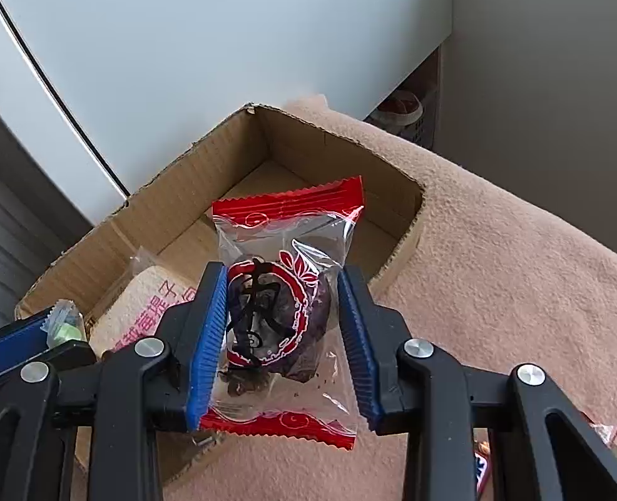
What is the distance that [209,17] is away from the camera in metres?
0.263

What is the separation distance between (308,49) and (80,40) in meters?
0.244

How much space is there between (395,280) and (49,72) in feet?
0.909

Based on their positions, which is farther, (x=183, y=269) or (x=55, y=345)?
(x=183, y=269)

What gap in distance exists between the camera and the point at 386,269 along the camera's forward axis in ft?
0.653

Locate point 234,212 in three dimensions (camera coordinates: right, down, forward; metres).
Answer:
(-0.026, -0.013, 0.133)

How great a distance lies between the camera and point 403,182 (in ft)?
0.755

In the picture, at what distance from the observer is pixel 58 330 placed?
0.450ft

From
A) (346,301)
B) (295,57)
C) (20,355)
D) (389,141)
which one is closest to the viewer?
(346,301)

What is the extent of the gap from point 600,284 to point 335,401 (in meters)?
0.228

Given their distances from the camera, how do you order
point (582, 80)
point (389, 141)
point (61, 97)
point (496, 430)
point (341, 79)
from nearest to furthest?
point (496, 430)
point (61, 97)
point (389, 141)
point (341, 79)
point (582, 80)

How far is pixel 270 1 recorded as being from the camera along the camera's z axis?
29.6cm

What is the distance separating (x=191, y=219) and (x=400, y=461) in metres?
0.239

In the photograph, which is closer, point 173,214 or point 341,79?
point 173,214

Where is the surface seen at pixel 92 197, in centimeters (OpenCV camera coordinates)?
(-17.1, -3.7, 27.0)

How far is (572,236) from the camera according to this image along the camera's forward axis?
9.65 inches

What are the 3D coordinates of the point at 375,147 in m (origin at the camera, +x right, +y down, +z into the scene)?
(0.059, -0.087, 0.320)

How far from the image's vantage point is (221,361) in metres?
0.112

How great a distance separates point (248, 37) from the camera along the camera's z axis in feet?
0.996

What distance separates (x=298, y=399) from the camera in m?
0.114

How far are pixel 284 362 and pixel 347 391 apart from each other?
26mm

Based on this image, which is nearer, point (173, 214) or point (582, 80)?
point (173, 214)

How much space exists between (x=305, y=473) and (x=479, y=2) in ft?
2.259
